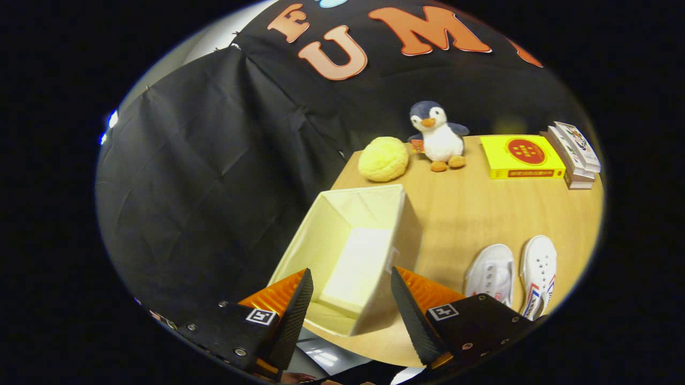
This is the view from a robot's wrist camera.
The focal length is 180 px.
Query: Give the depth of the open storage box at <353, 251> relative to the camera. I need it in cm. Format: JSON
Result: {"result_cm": 41.4}
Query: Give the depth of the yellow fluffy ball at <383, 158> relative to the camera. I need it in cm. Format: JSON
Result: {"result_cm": 48.3}
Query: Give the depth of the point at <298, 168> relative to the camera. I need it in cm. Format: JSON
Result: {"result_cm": 95.8}
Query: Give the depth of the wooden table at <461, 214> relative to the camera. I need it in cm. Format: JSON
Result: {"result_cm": 33.7}
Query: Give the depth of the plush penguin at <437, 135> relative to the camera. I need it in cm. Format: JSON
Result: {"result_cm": 40.3}
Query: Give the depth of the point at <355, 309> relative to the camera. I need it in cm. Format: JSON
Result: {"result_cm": 30.5}
